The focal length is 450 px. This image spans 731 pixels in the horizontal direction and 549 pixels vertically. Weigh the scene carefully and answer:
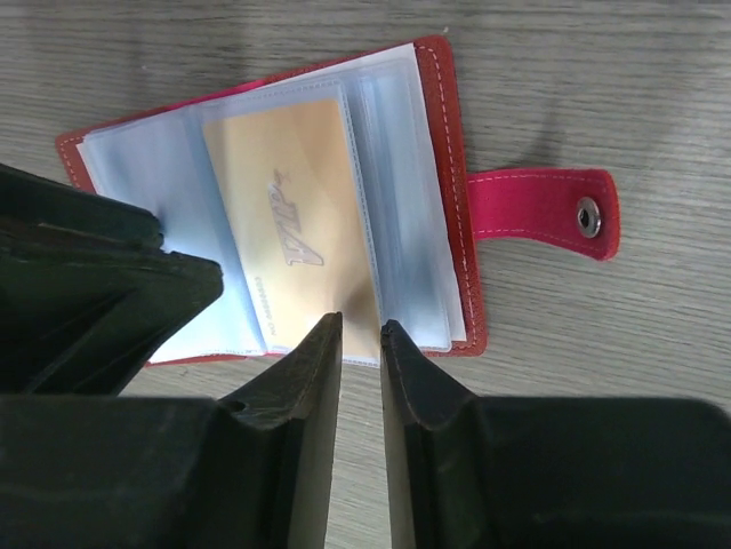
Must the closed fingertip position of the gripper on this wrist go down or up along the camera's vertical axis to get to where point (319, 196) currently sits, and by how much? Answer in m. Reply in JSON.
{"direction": "up", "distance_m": 0.044}

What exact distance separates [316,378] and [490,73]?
0.315 ft

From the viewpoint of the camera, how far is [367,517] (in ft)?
0.710

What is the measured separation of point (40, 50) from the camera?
0.167 m

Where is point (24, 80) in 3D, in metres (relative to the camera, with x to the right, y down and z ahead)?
(-0.135, -0.076, 0.174)

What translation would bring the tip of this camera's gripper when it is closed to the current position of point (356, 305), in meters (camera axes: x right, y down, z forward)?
(-0.001, -0.007, 0.008)

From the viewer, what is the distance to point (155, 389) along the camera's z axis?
0.740 feet

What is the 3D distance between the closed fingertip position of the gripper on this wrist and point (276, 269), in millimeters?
39

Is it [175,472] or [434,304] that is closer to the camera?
[175,472]

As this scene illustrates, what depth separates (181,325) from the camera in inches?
5.73

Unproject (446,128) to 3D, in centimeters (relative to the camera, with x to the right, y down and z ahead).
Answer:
(2.3, -4.3, 13.2)

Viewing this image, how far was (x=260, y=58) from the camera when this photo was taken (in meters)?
0.143

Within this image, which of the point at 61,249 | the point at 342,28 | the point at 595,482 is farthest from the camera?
the point at 342,28

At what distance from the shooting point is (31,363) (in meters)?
0.104

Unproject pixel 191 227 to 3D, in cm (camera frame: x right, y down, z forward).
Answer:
(-6.7, -1.8, 17.0)

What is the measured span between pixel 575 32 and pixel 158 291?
0.445 feet

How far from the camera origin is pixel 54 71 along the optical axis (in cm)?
16.8

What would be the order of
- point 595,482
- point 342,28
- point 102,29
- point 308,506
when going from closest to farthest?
point 595,482 → point 308,506 → point 342,28 → point 102,29

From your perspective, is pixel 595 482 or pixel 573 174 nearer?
pixel 595 482

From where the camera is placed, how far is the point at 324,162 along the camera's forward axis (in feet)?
0.467

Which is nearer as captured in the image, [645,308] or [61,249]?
[61,249]

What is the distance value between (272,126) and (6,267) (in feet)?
0.270

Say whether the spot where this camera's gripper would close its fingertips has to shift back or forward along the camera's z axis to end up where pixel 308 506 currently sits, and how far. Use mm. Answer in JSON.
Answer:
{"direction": "back", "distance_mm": 75}

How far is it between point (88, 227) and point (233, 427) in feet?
0.453

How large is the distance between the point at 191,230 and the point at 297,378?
0.102 meters

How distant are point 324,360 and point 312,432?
0.028 meters

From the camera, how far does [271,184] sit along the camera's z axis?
0.151 meters
